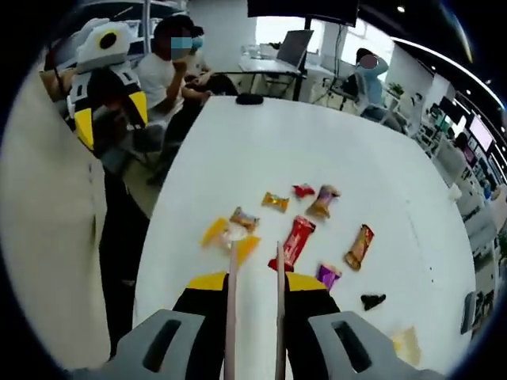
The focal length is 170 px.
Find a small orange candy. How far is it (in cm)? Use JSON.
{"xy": [276, 201], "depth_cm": 28.0}
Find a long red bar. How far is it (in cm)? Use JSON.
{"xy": [298, 240], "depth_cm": 23.4}
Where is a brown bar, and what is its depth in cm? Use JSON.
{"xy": [359, 245], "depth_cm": 23.3}
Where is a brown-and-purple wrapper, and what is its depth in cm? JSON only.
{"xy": [323, 201], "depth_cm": 27.1}
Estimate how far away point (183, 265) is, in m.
0.209
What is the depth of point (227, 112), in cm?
48.3
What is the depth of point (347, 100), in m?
2.084
